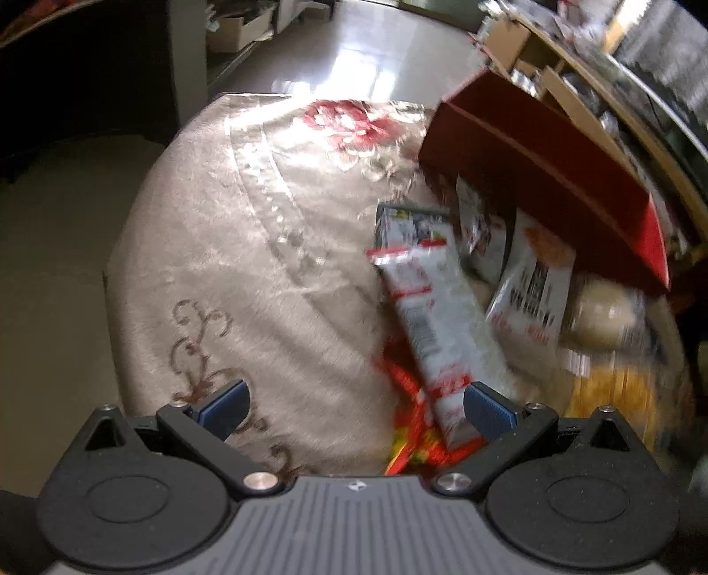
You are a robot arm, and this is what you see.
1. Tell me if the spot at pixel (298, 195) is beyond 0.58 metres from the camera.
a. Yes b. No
b
